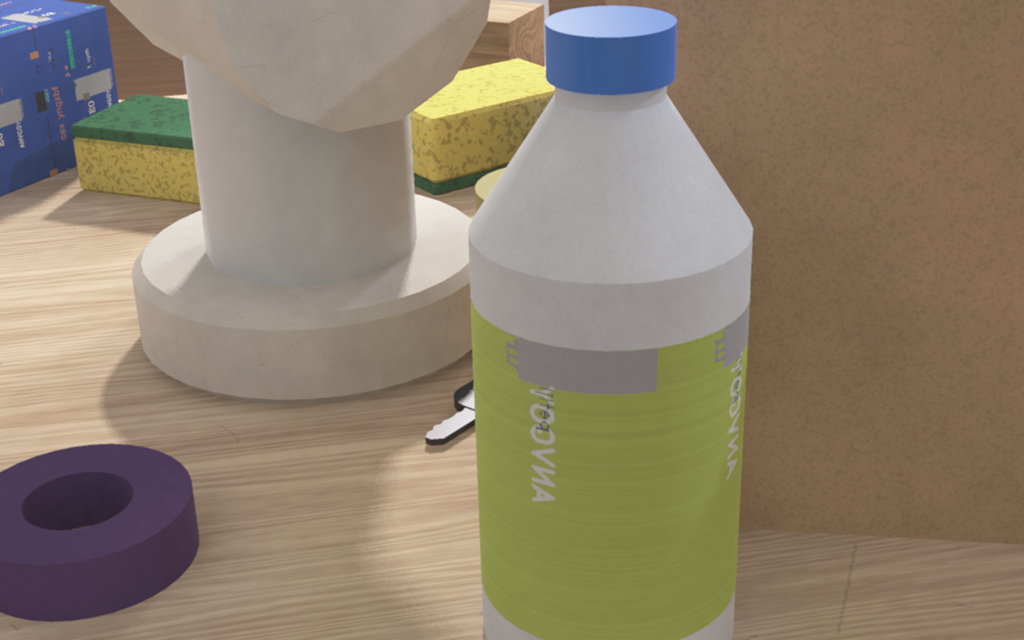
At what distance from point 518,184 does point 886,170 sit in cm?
11.0

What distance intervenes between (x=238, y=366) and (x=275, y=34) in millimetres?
119

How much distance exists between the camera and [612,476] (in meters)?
0.344

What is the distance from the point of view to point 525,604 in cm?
36.9

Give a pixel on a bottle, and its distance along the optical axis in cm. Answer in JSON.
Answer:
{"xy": [610, 354], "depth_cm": 33.0}

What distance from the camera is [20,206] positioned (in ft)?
2.330

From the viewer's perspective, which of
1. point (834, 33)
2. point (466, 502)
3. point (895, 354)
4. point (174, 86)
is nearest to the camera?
point (834, 33)

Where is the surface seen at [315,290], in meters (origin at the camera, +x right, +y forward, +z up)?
(-0.070, 0.523, 0.011)

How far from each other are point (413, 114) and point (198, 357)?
8.98 inches

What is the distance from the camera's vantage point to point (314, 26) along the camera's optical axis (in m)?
0.469

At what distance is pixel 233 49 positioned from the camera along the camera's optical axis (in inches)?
17.96

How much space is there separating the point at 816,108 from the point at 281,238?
0.213 m

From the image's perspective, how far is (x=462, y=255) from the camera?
1.800 ft

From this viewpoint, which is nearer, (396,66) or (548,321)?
(548,321)

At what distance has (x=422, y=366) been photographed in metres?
0.526

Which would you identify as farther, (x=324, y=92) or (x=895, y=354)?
(x=324, y=92)

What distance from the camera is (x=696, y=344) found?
33.5cm

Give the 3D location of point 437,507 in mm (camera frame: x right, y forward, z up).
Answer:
(-23, 455, -58)
